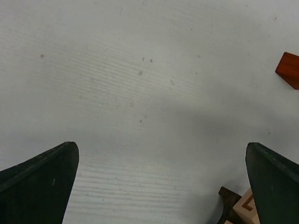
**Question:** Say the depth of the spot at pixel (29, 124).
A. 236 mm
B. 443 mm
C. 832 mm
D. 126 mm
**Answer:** A. 236 mm

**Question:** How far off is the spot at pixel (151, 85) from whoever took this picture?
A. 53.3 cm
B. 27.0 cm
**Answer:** B. 27.0 cm

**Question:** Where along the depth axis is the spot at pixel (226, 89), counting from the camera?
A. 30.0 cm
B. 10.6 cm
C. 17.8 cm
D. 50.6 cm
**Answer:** A. 30.0 cm

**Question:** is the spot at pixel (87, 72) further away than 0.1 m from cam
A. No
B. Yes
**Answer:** B. Yes

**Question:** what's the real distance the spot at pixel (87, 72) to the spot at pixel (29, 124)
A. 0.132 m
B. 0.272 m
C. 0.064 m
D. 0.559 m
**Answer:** C. 0.064 m

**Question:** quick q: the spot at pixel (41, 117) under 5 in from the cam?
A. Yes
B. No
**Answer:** B. No

